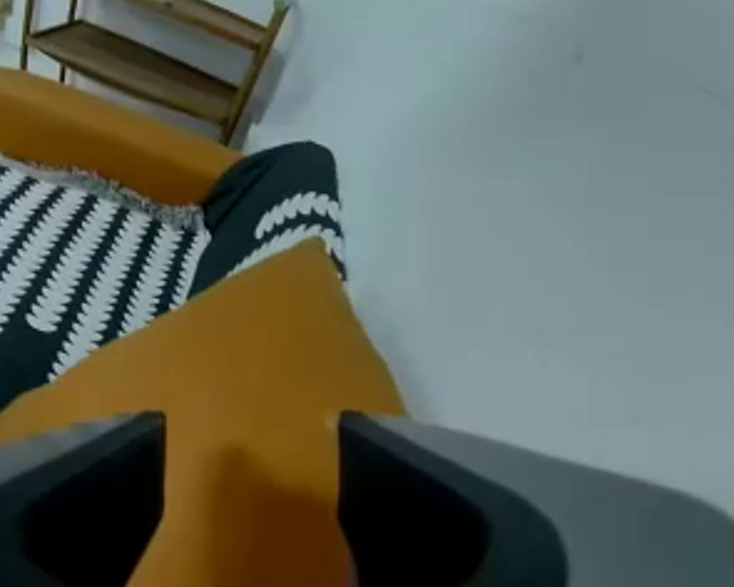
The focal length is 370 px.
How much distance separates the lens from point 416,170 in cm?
35.2

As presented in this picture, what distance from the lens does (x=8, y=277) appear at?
1.248 ft

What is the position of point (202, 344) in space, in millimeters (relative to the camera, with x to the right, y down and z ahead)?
(-92, 32, 202)

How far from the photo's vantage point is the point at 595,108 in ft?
0.643

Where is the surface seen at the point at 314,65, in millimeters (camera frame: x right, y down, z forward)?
(-119, -637, 937)

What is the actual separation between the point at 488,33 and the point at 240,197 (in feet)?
1.475

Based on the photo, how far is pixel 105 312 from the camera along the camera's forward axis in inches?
18.45

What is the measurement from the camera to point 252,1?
0.863 m

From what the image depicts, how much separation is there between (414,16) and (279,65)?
0.646m

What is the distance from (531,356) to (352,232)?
0.906ft

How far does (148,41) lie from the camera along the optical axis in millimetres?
875

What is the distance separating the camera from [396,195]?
371mm

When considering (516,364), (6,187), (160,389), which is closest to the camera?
(160,389)

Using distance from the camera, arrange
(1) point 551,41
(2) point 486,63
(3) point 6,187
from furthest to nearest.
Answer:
(3) point 6,187 > (2) point 486,63 > (1) point 551,41

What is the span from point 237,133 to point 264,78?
0.185 meters

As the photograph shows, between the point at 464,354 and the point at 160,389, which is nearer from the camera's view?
the point at 160,389

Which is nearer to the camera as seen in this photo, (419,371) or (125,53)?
(419,371)

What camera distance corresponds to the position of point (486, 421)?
20.9cm

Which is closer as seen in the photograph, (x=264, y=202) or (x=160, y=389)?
(x=160, y=389)

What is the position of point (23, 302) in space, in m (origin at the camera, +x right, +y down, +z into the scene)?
(-0.463, 0.032, 0.382)

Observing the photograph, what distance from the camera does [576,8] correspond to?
212 mm

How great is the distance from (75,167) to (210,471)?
2.183 feet

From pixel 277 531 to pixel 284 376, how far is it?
0.232 feet
